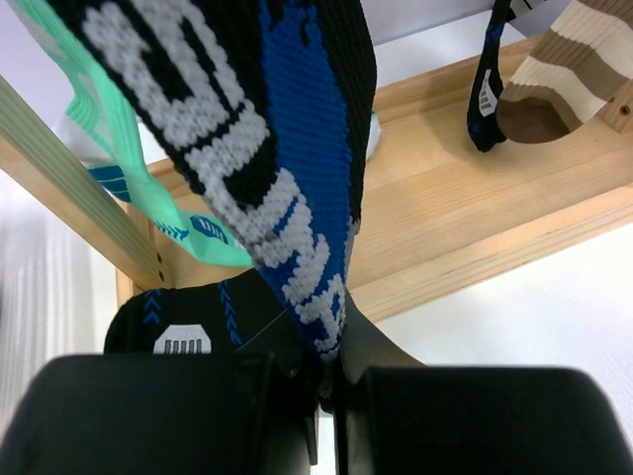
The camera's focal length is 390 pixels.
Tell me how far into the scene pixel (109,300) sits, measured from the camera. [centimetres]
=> 39.0 cm.
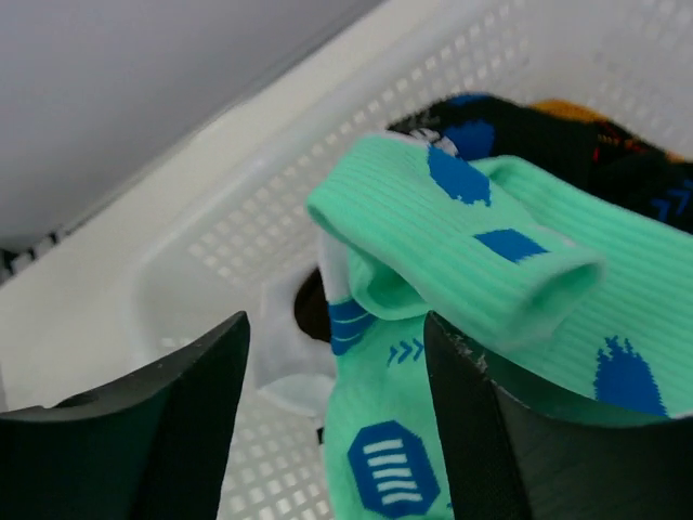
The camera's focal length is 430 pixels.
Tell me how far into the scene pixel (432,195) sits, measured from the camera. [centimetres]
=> 15.5 cm.
